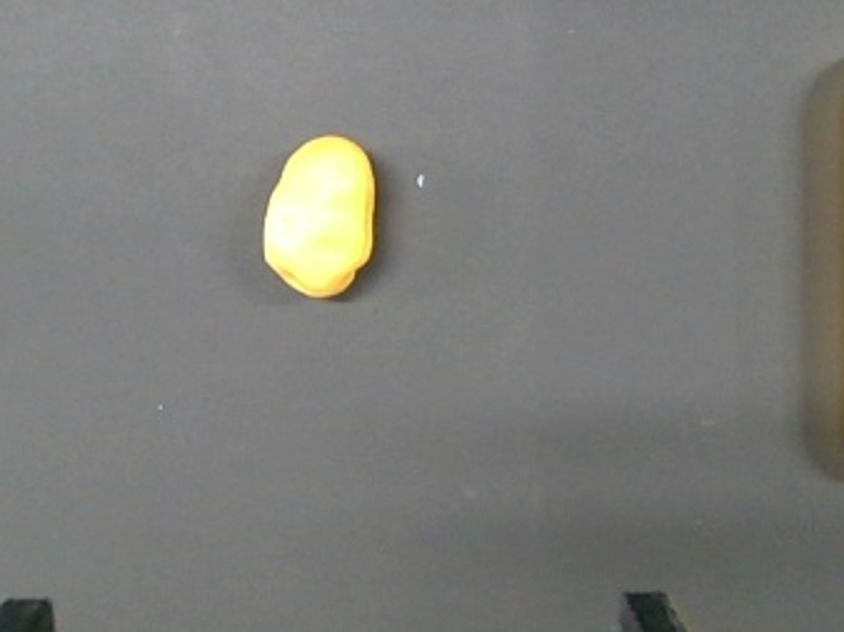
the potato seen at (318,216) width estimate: 0.065 m
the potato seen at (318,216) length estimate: 0.092 m
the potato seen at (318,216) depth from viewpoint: 0.542 m
